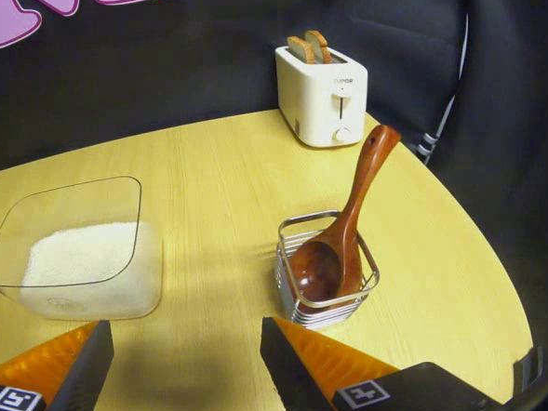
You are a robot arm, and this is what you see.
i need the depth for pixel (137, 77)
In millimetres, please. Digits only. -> 462
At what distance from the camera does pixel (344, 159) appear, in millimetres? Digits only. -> 524
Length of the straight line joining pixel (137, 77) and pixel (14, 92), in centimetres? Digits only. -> 24.2
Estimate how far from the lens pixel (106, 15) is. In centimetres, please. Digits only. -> 32.4
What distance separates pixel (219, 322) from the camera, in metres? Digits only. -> 0.310
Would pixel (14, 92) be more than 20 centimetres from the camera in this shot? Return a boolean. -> true
